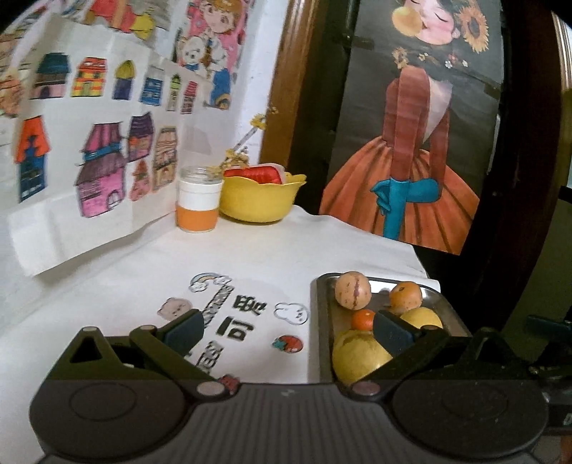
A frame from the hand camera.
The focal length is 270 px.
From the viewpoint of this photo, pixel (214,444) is 4cm away.
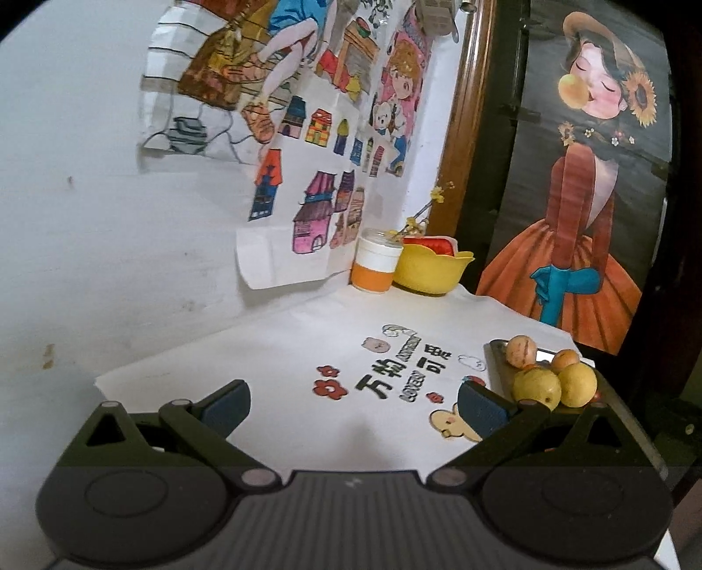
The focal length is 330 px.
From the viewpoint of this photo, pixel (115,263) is 19cm away.
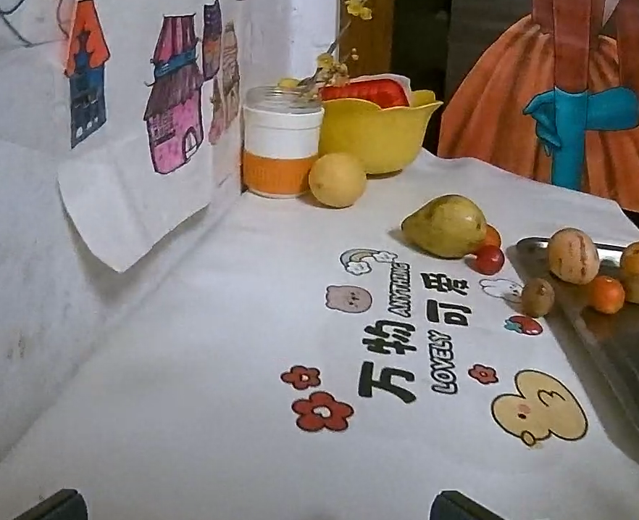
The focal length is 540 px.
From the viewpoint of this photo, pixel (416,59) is 95cm away.
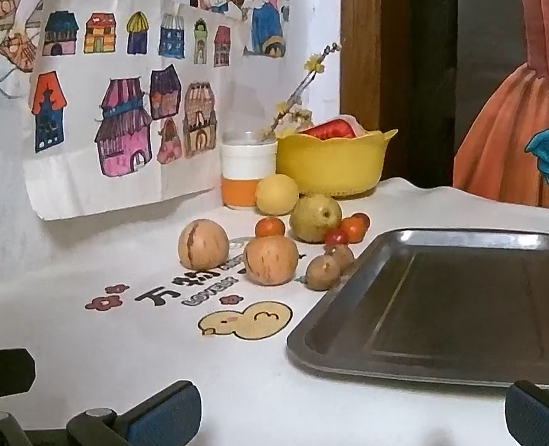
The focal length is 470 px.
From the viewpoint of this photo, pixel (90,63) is 47cm away.
